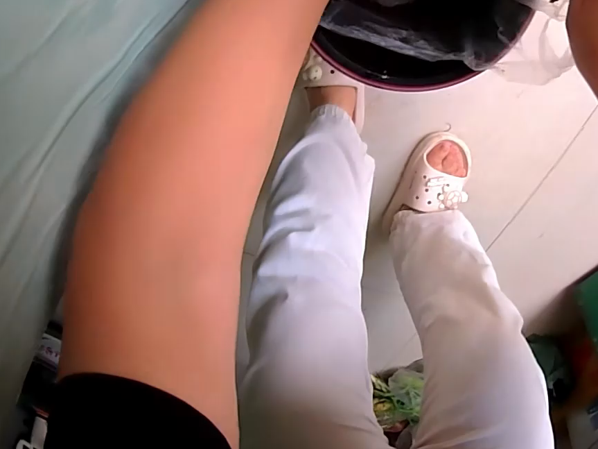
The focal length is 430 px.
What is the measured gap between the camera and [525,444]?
0.35m

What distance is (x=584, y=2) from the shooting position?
8.42 inches

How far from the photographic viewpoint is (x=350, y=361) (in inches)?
14.93

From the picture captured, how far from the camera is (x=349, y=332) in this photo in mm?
391

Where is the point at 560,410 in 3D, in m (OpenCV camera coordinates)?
(0.714, 0.599, 1.016)

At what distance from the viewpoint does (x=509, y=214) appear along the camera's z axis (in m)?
0.74

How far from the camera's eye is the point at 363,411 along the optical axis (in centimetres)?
38.3

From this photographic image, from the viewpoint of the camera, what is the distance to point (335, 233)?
45.6 centimetres

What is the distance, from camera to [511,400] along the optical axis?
0.36 meters

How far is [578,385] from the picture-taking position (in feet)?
3.02
